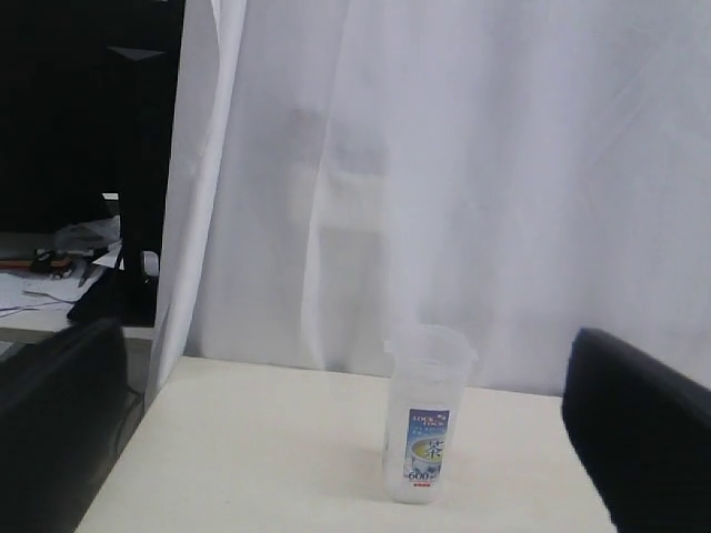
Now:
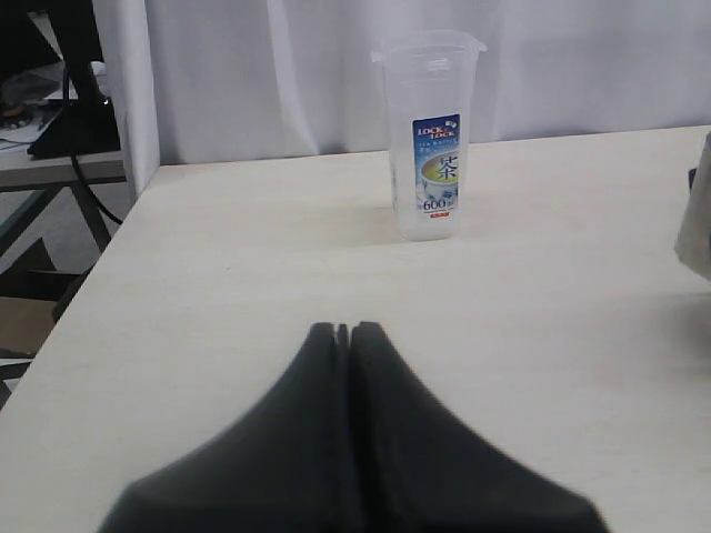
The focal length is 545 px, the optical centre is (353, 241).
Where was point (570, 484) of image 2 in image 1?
out of view
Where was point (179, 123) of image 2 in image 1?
[209, 325]
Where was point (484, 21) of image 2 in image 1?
[483, 294]
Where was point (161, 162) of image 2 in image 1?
[184, 352]
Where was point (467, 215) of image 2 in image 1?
[446, 478]
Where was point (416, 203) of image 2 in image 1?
[402, 472]
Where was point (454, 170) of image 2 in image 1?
[440, 451]
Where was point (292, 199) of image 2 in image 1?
[294, 422]
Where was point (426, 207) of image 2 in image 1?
[410, 476]
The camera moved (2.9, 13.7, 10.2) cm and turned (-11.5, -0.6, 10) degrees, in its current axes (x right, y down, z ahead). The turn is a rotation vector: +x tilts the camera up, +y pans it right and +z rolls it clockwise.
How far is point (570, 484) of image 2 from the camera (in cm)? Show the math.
Match in image 1: out of view, so can't triangulate
Estimated depth: about 29.3 cm
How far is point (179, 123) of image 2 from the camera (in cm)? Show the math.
Match in image 1: (209, 325)
Lens distortion: small
Corrected for the turn = (209, 325) rotated by (11.5, 0.6, -10) degrees = (224, 238)
Parallax in y = 238 - 123 = 115 px
Pixels from centre = 238 - 241 = -3 px
Depth = (focal length * move down - pixels from centre * move ahead) / parallax = (545 * 13.7 - (-3) * 10.2) / 115 = (7466.5 - (-30.6)) / 115 = 7497.1 / 115 = 65.2 cm
